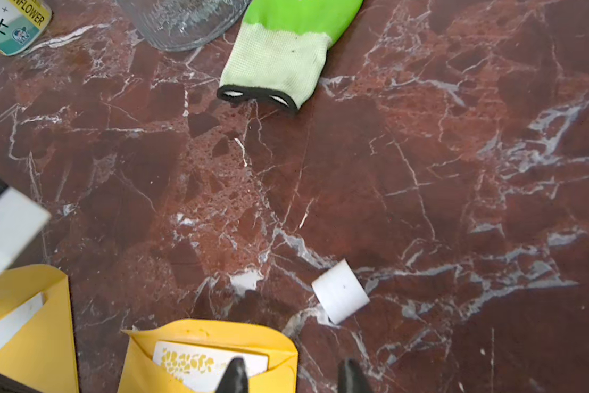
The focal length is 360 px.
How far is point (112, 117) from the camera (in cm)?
33.2
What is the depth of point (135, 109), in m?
0.33
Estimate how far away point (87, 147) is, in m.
0.32
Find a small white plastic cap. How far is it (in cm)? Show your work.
Location: (339, 293)
Edges: (320, 304), (357, 281)
Apparent size = √((357 − 320)² + (304 − 281)²) = 44 px
Physical size ≈ 2.2 cm
Distance from the camera = focal length × physical size / apparent size = 360 × 2.2 / 44 = 18.0 cm
